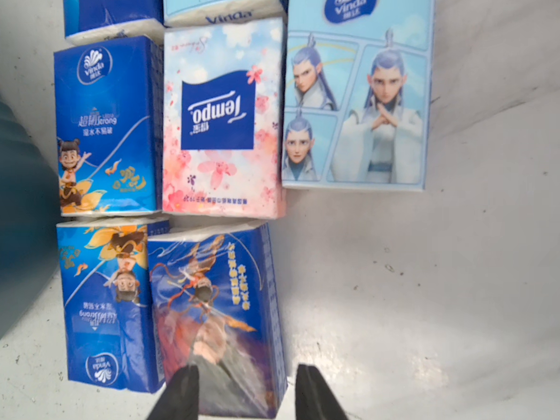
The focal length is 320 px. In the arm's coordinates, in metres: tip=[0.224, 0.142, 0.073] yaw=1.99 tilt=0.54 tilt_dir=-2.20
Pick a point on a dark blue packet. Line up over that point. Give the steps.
Dark blue packet: at (222, 302)
Going straight down, the gripper lands at: (274, 334)
Error right in the picture: about -0.021 m
Error up in the picture: about 0.012 m
Picture right, in the arm's axes = (cos(yaw), sin(yaw)) = (cos(1.99), sin(1.99)) = (-0.407, 0.913)
Picture up, in the arm's axes = (-sin(yaw), cos(yaw)) = (-0.913, -0.407)
Move = error right * picture right + error up * picture up = -0.021 * (-0.407, 0.913) + 0.012 * (-0.913, -0.407) = (-0.002, -0.024) m
Target = tip + move = (0.224, 0.142) + (-0.002, -0.024) = (0.222, 0.118) m
Length of the move = sqrt((-0.002)^2 + (-0.024)^2) = 0.024 m
Lined up before moving (within 0.02 m)? 0.024 >= 0.02, so no
